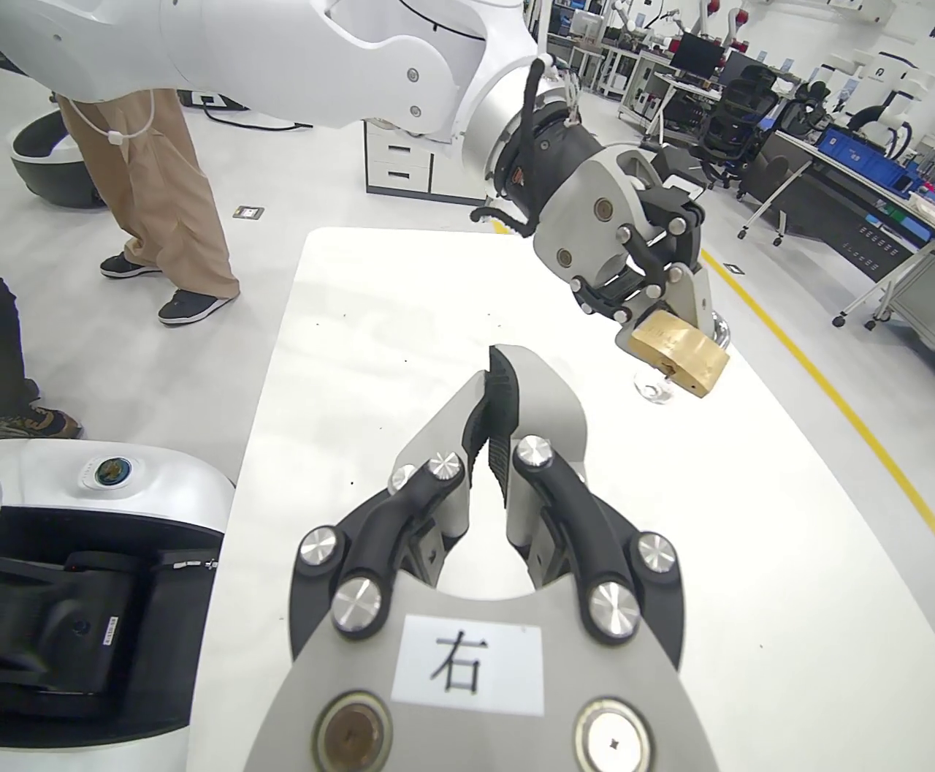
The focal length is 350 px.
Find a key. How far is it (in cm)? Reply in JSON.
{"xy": [655, 389], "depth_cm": 40.8}
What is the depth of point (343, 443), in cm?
31.4
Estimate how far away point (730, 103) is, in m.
3.40
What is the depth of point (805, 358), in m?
1.77
